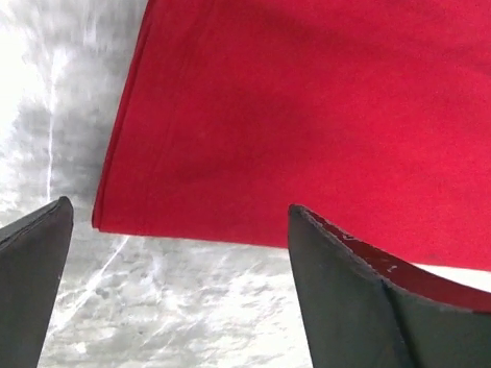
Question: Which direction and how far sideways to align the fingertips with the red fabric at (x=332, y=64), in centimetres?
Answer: Best guess: 7.0 cm to the right.

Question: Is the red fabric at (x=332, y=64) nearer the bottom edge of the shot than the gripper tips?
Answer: No.

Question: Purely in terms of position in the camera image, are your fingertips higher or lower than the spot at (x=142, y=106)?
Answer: The fingertips are lower in the camera image.

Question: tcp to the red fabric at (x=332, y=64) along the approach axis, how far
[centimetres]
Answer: Roughly 7.9 cm.

